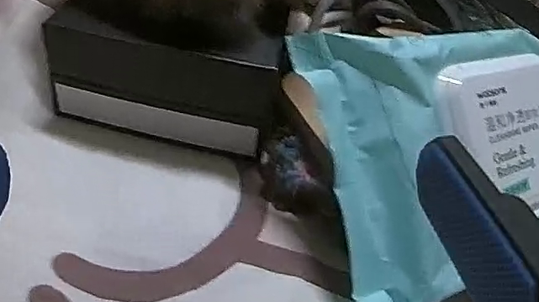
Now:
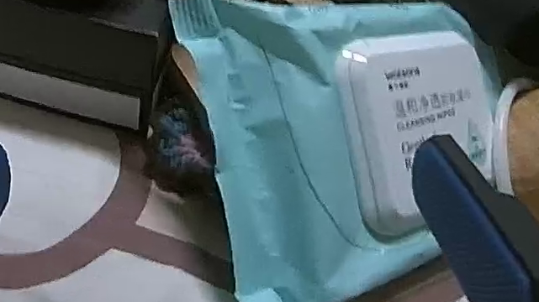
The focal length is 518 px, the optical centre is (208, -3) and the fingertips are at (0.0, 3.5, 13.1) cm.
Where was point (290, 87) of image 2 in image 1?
[396, 110]
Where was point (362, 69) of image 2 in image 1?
[458, 90]
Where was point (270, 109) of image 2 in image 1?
[379, 130]
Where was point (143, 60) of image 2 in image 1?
[261, 92]
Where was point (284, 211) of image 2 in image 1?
[393, 220]
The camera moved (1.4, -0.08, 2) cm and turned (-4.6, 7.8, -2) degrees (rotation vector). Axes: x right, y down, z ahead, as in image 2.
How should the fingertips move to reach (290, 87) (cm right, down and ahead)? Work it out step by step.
In image 1: (396, 110)
Lens distortion: too large to triangulate
Depth: about 14.7 cm
Right of the camera = (x - centre x) * depth / focal length = (290 - 208) * 14.7 / 518 = 2.3 cm
Down from the camera = (y - centre y) * depth / focal length = (87 - (-3)) * 14.7 / 518 = 2.6 cm
Offset = (right, down, depth) - fingertips = (2.3, 2.6, 14.7) - (0.0, 3.5, 13.1) = (2.3, -0.9, 1.6) cm
Is that point where the fingertips would close? no
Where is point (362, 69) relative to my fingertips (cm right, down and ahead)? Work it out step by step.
In image 1: (458, 90)
Lens distortion: too large to triangulate
Depth: about 15.1 cm
Right of the camera: about 4.7 cm
Down from the camera: about 2.2 cm
Offset = (right, down, depth) - fingertips = (4.7, 2.2, 15.1) - (0.0, 3.5, 13.1) = (4.7, -1.3, 2.0) cm
Is that point where the fingertips would close? no
